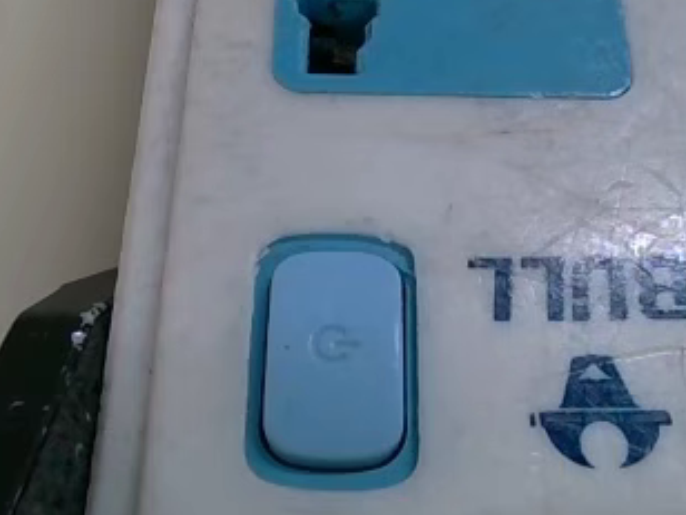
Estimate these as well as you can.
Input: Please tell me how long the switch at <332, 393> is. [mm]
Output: Around 18 mm.
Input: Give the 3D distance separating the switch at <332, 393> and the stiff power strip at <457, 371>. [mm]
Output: Around 10 mm.
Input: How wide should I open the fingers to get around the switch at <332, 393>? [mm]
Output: Around 11 mm.
